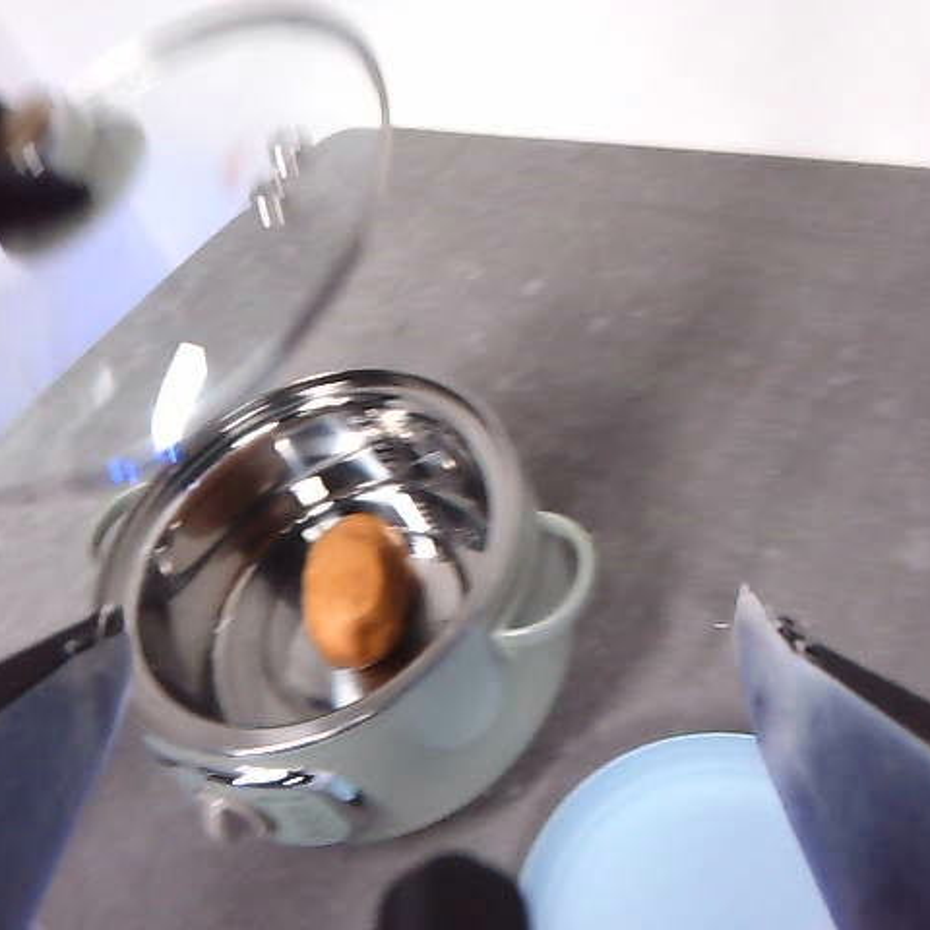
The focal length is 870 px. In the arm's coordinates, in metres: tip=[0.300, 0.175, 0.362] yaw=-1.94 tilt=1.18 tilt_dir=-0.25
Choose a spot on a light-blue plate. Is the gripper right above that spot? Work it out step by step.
Light-blue plate: pixel (677, 841)
Spot straight below the gripper: below the picture
Gap right in the picture ≈ 0.028 m
Gap up in the picture ≈ 0.096 m
Picture right, in the arm's axes = (cos(yaw), sin(yaw)) = (cos(-1.94), sin(-1.94)) = (-0.361, -0.933)
Picture up, in the arm's axes = (-sin(yaw), cos(yaw)) = (0.933, -0.361)
Move = gap right * picture right + gap up * picture up = 0.028 * (-0.361, -0.933) + 0.096 * (0.933, -0.361) = (0.079, -0.061) m
Target = tip + move = (0.300, 0.175) + (0.079, -0.061) = (0.379, 0.114) m
Distance to move = sqrt(0.079^2 + (-0.061)^2) = 0.100 m
Lined up (within 0.02 m)? 0.100 >= 0.02, so no
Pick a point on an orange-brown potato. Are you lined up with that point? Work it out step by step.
Orange-brown potato: pixel (359, 588)
Spot straight below the gripper: below the picture
Gap right in the picture ≈ -0.107 m
Gap up in the picture ≈ 0.200 m
Picture right, in the arm's axes = (cos(yaw), sin(yaw)) = (cos(-1.94), sin(-1.94)) = (-0.361, -0.933)
Picture up, in the arm's axes = (-sin(yaw), cos(yaw)) = (0.933, -0.361)
Move = gap right * picture right + gap up * picture up = -0.107 * (-0.361, -0.933) + 0.200 * (0.933, -0.361) = (0.225, 0.028) m
Target = tip + move = (0.300, 0.175) + (0.225, 0.028) = (0.525, 0.203) m
Distance to move = sqrt(0.225^2 + 0.028^2) = 0.227 m
Lined up (within 0.02 m)? 0.227 >= 0.02, so no
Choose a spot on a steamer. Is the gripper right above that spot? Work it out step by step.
Steamer: pixel (330, 620)
Spot straight below the gripper: below the picture
Gap right in the picture ≈ -0.123 m
Gap up in the picture ≈ 0.185 m
Picture right, in the arm's axes = (cos(yaw), sin(yaw)) = (cos(-1.94), sin(-1.94)) = (-0.361, -0.933)
Picture up, in the arm's axes = (-sin(yaw), cos(yaw)) = (0.933, -0.361)
Move = gap right * picture right + gap up * picture up = -0.123 * (-0.361, -0.933) + 0.185 * (0.933, -0.361) = (0.217, 0.048) m
Target = tip + move = (0.300, 0.175) + (0.217, 0.048) = (0.517, 0.223) m
Distance to move = sqrt(0.217^2 + 0.048^2) = 0.222 m
Lined up (within 0.02 m)? 0.222 >= 0.02, so no
